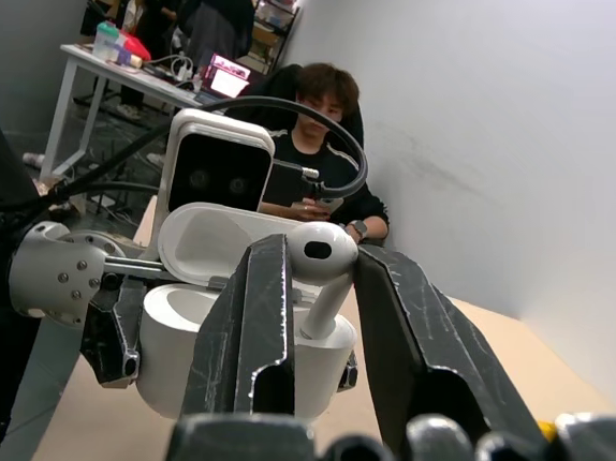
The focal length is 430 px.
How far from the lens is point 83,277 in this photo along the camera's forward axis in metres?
0.230

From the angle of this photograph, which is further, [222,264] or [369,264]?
[222,264]

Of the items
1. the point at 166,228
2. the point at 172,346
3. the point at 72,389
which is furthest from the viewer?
the point at 72,389

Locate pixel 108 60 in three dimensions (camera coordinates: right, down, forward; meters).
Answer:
(-0.756, -0.648, 1.570)

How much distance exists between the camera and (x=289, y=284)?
75mm

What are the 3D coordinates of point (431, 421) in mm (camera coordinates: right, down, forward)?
(15, 24, 53)

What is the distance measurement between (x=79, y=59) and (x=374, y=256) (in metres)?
1.744

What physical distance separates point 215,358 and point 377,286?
0.035m

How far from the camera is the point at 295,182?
21.3 cm

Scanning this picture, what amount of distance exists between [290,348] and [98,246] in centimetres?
21.4

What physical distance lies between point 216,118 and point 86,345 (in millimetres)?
104

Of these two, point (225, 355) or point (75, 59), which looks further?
point (75, 59)

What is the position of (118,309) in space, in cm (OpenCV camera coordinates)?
(-6.0, 2.5, 13.1)

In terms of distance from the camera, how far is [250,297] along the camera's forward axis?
0.069m

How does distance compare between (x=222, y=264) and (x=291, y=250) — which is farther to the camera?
(x=222, y=264)

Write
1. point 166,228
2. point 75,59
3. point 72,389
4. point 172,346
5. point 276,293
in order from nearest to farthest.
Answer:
point 276,293 < point 172,346 < point 166,228 < point 72,389 < point 75,59

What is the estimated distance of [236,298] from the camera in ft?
0.232

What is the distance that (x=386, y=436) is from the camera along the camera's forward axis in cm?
7.1

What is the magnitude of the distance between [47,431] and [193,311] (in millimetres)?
196

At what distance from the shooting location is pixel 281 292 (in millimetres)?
71

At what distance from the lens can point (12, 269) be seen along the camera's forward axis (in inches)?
9.13

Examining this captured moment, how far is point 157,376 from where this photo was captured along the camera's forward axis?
119mm

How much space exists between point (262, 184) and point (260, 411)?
0.145 meters
